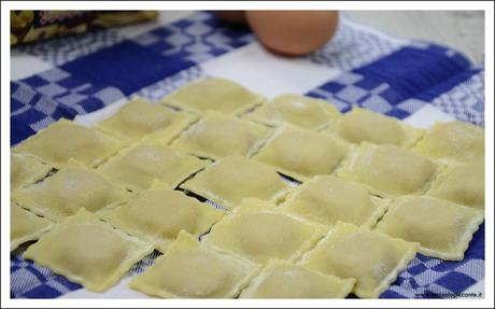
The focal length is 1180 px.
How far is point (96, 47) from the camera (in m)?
0.753
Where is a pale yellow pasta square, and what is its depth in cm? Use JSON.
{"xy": [87, 251], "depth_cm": 54.2}
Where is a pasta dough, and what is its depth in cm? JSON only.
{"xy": [195, 271], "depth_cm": 53.2}
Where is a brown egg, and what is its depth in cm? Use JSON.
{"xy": [293, 29], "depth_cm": 73.2}
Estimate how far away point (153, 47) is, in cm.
76.2
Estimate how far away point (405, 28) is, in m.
0.841
